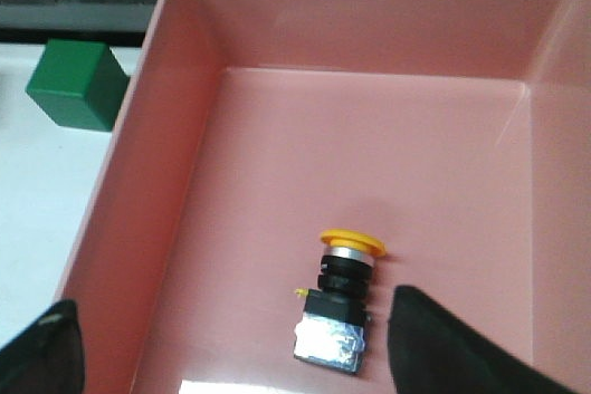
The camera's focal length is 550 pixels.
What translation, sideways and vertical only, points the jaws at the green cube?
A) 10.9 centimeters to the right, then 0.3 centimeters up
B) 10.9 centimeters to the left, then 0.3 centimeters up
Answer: B)
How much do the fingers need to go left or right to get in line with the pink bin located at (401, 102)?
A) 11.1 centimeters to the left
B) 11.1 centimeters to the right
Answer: B)
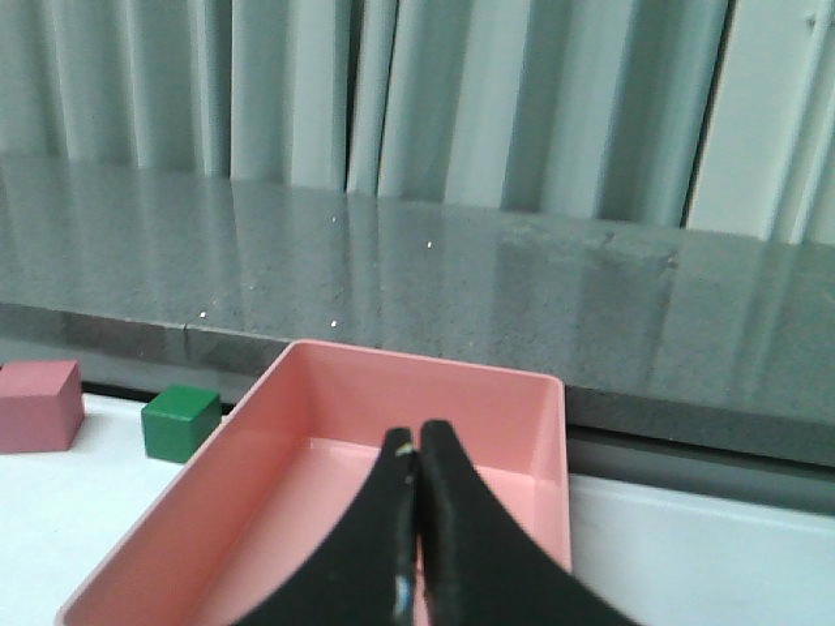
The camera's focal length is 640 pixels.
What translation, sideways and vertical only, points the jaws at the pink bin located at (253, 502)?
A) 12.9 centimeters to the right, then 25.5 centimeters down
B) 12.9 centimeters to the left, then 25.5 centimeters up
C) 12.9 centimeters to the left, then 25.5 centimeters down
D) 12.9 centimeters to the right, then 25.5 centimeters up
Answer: C)
